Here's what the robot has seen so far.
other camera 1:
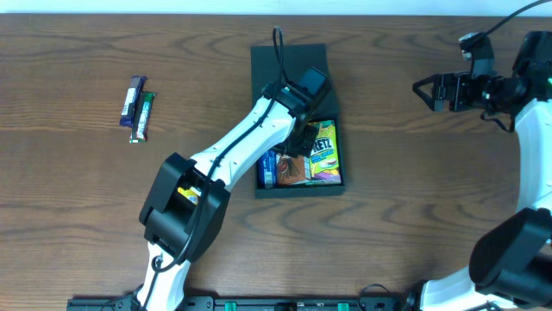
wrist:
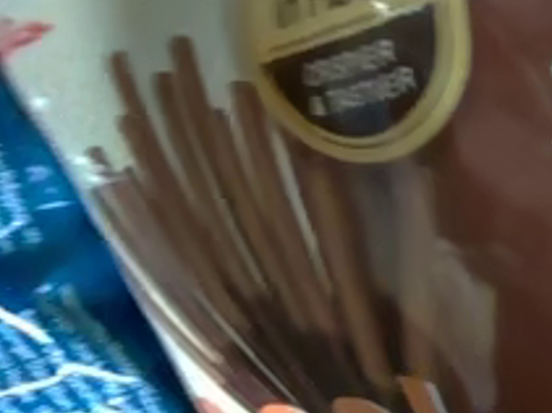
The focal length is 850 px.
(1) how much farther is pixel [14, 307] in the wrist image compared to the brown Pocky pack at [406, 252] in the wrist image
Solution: 3.7 centimeters
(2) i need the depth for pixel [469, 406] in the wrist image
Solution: 8.4 centimeters
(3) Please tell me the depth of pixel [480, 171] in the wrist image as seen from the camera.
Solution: 7.5 centimeters
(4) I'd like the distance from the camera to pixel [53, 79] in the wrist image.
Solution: 10.2 centimeters
